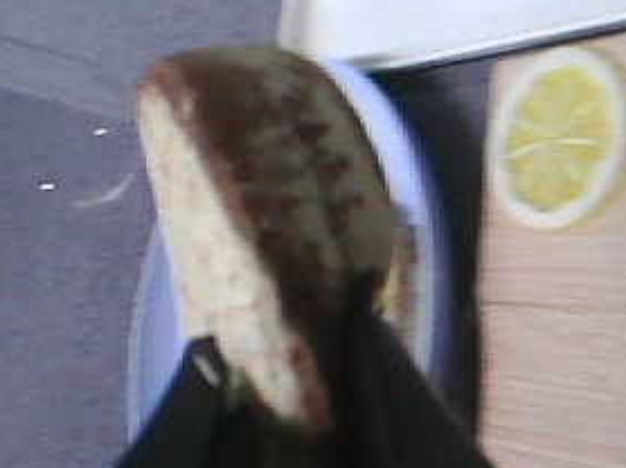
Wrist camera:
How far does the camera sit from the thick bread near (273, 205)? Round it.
11 centimetres
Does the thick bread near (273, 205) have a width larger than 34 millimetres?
no
